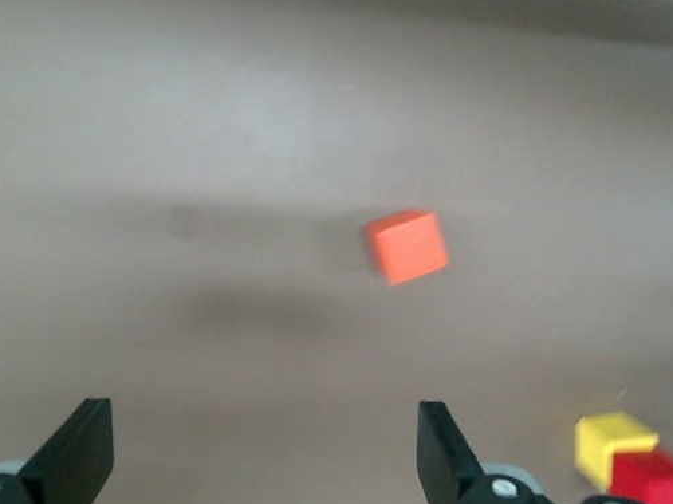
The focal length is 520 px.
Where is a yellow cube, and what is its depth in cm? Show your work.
Position in the image: (603, 434)
Edges: (577, 468), (634, 418)
Size in pixels = √((634 − 577)² + (468 − 418)²) = 76 px
True size ≈ 7.8 cm
Distance = focal length × true size ÷ size in pixels = 520 × 7.8 ÷ 76 = 53.4 cm
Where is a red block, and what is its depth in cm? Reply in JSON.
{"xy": [653, 479], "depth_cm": 44.3}
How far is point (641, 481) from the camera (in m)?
0.449
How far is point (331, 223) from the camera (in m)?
0.487
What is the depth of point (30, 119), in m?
0.453
